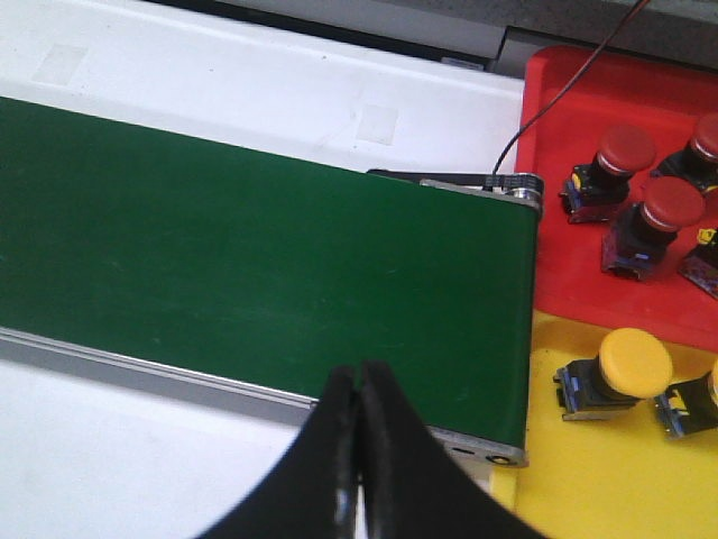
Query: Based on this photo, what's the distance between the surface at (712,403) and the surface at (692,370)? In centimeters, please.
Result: Approximately 5.0cm
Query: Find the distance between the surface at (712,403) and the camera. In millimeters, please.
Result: Approximately 315mm
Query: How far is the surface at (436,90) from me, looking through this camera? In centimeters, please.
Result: Approximately 49.0cm
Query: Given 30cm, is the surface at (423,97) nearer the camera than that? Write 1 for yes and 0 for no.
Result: 0
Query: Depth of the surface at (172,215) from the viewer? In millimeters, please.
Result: Approximately 333mm
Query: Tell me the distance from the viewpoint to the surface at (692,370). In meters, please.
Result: Approximately 0.361m
